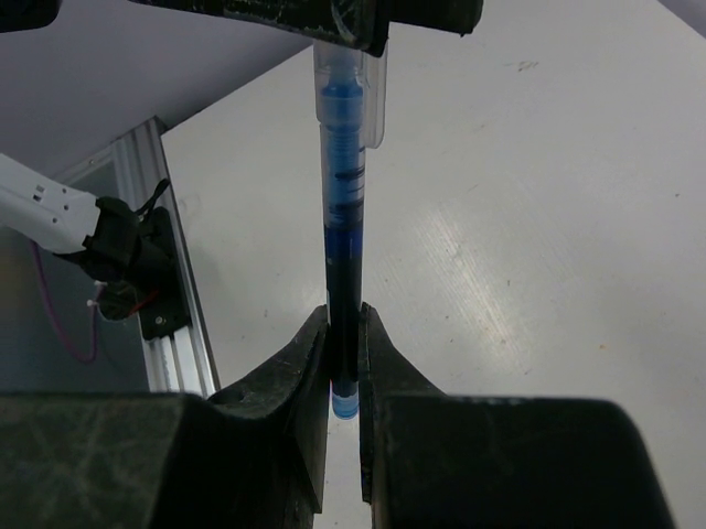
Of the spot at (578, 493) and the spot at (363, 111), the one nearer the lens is the spot at (578, 493).
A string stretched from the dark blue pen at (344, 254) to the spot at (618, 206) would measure 45.5 cm.
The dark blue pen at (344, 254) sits 10.6 cm from the camera.
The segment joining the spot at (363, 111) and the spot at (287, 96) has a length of 63.8 cm.
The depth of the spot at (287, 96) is 67.2 cm.
